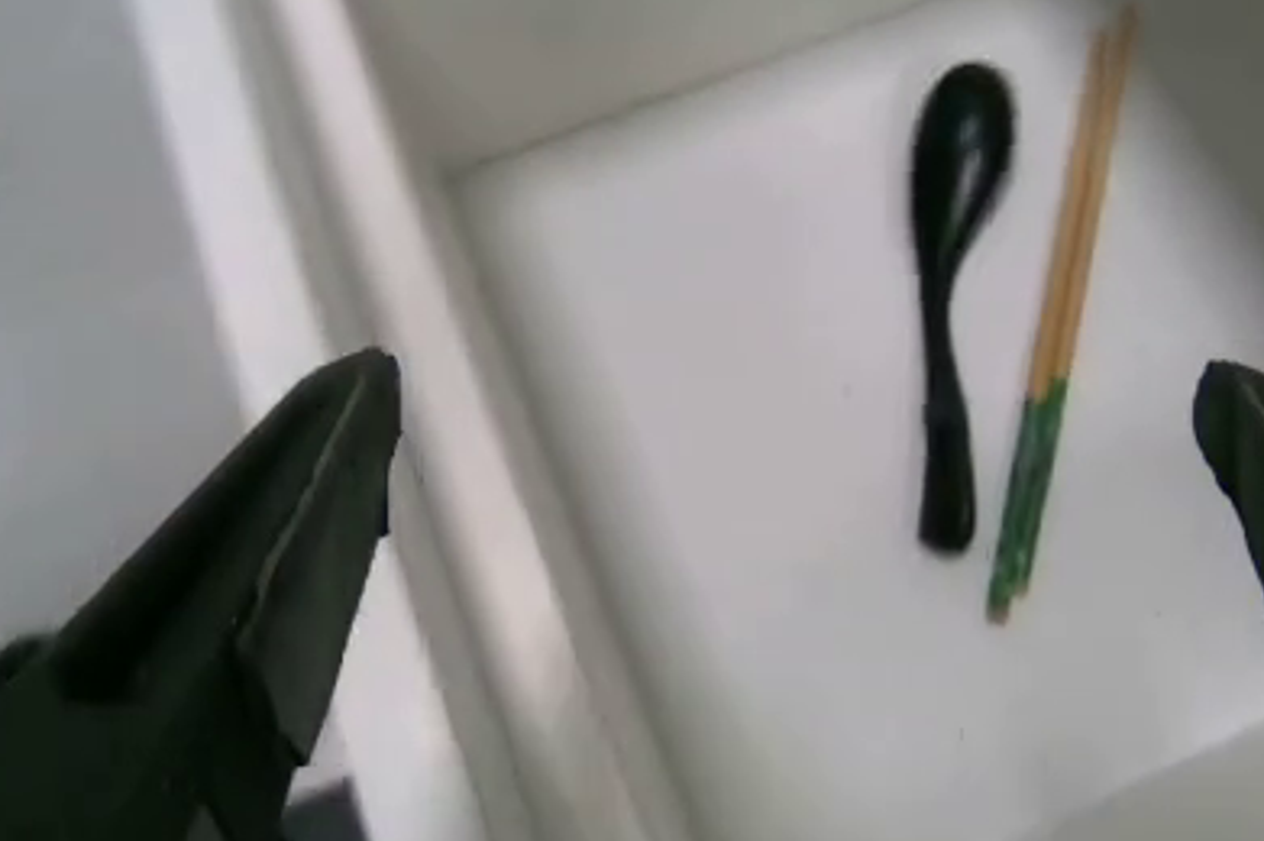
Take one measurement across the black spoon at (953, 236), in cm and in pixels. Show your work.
True size ≈ 17.0 cm
Edges: (923, 543), (971, 63)
Apparent size = √((971 - 923)² + (543 - 63)²) = 482 px
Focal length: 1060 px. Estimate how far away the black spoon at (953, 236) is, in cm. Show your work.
Distance = focal length · true size / apparent size = 1060 · 17.0 / 482 = 37.4 cm
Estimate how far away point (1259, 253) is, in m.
0.38
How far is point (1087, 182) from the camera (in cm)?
38.7
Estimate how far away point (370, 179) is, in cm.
24.0
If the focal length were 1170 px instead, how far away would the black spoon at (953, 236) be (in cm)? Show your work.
Distance = focal length · true size / apparent size = 1170 · 17.0 / 482 = 41.3 cm
